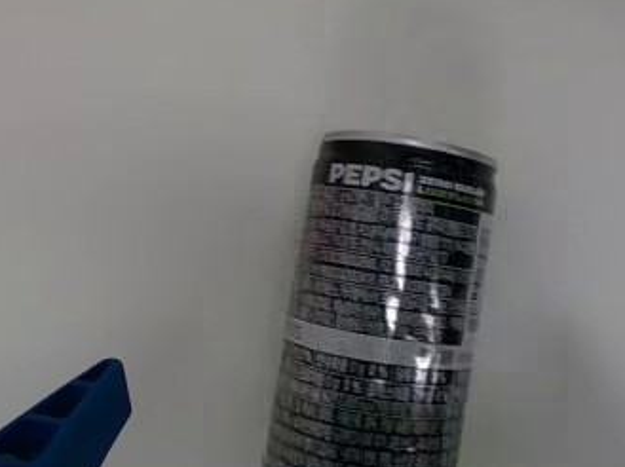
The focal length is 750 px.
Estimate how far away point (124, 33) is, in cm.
26.0
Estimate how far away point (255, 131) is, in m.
0.247
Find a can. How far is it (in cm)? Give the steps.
Location: (377, 363)
Edge pixels: (285, 332), (471, 361)
Size in pixels = √((471 − 285)² + (361 − 332)²) = 188 px
Real size ≈ 5.0 cm
Distance = focal length × real size / size in pixels = 750 × 5.0 / 188 = 19.9 cm
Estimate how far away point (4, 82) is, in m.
0.264
